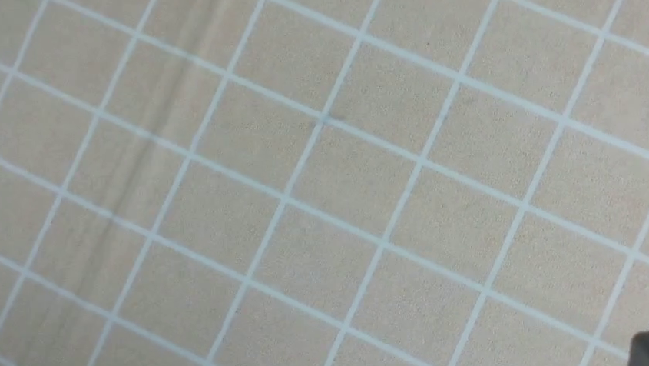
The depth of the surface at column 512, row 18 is 29.7 cm.
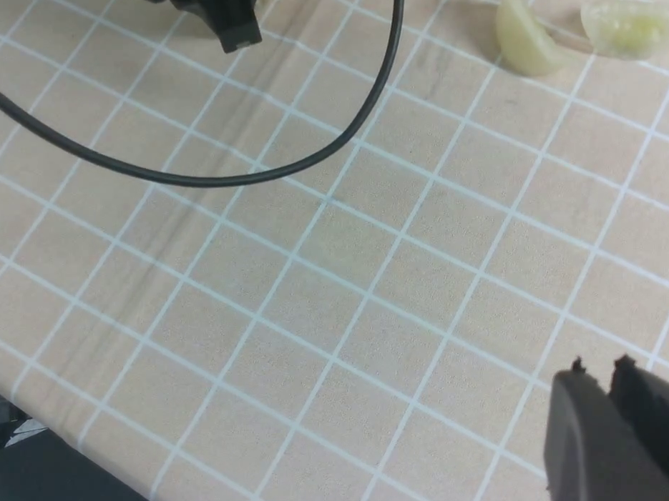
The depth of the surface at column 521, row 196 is 36.3 cm.
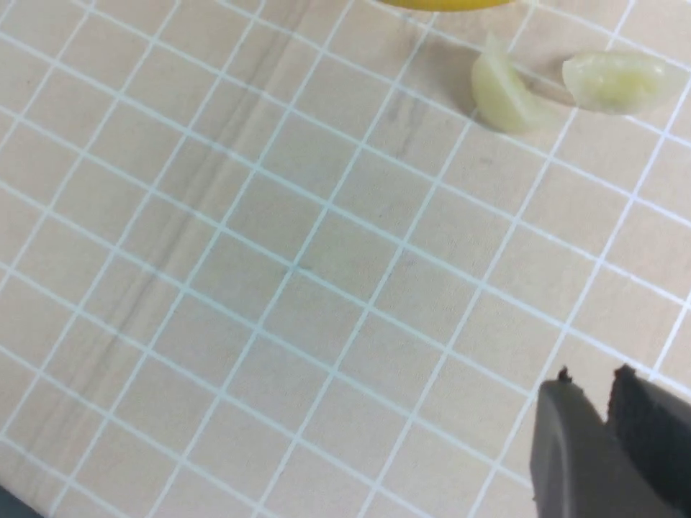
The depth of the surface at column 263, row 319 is 35.8 cm.
